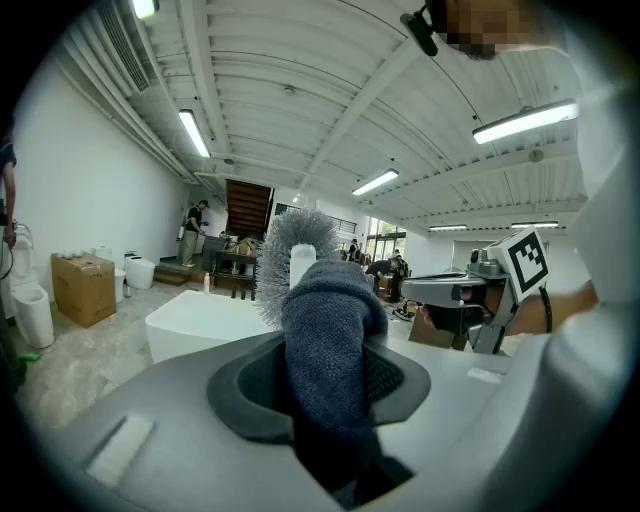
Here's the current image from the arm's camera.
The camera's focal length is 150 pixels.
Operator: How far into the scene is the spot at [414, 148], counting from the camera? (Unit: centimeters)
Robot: 174.3
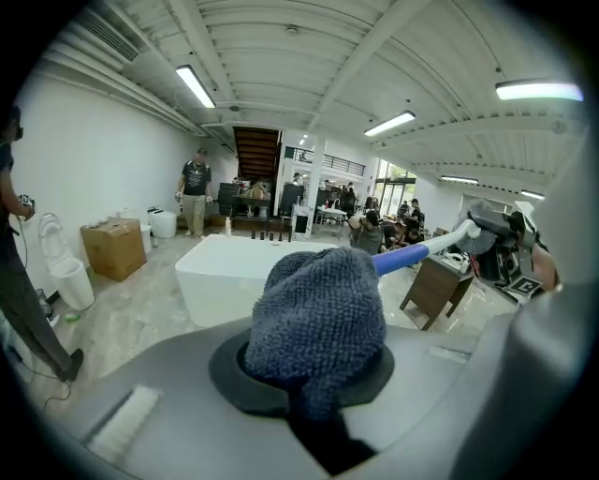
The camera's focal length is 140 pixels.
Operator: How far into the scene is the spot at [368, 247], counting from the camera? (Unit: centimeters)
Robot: 180.7
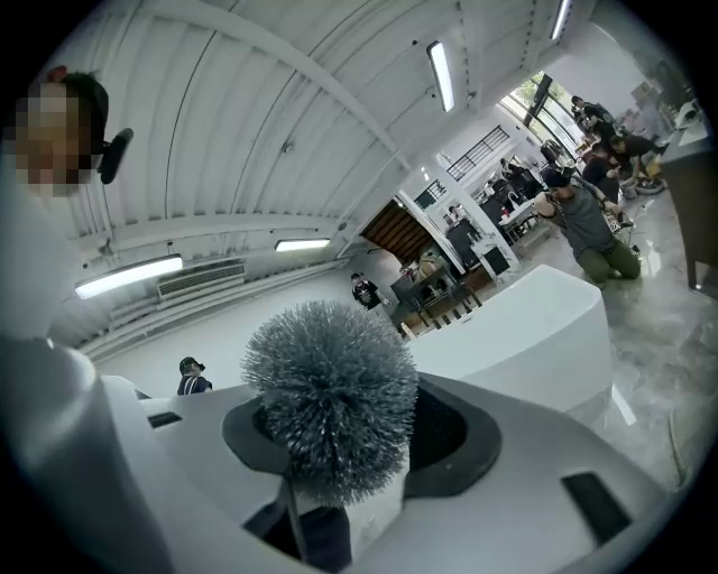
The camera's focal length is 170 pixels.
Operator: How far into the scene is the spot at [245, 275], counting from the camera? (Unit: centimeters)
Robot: 249.4
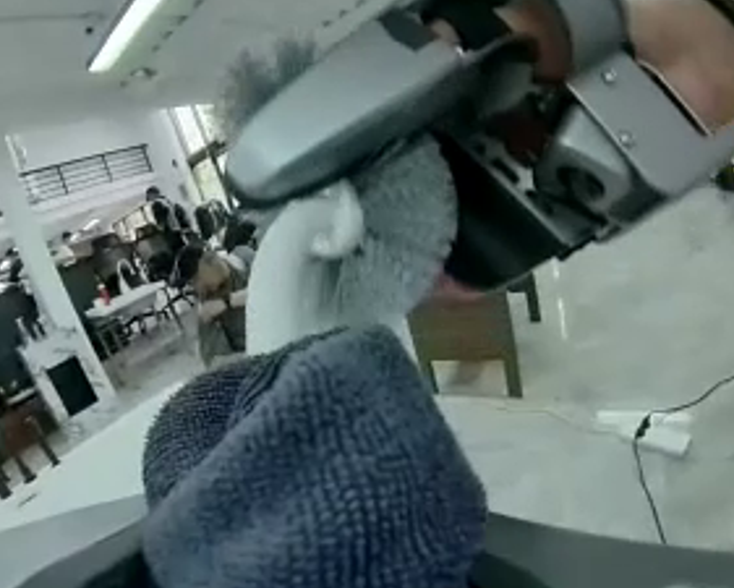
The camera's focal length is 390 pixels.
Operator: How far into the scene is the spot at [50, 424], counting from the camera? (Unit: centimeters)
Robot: 236.5
